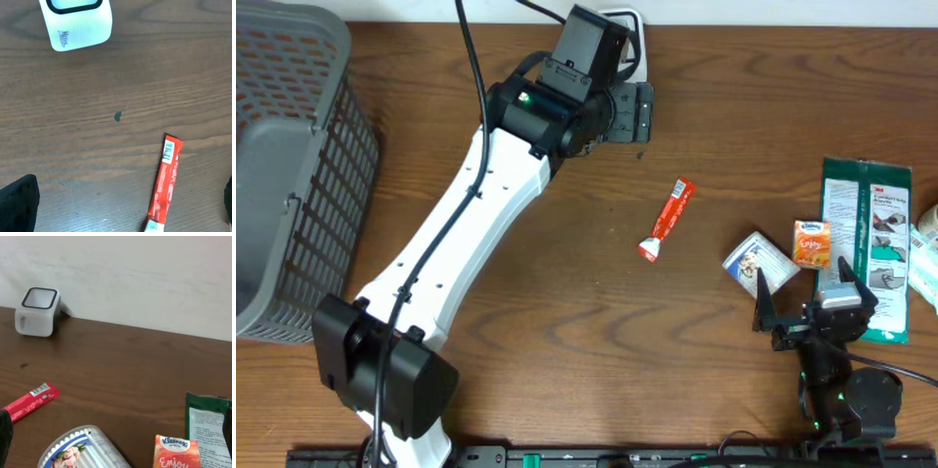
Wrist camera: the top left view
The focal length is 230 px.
* **the white scanner at column 73, row 11 ahead of fingertips along the tool axis:** 24.4 cm
* **lateral correction for the white scanner at column 73, row 11:** Left
* **Aim at the white scanner at column 73, row 11 image vertical direction:** Up
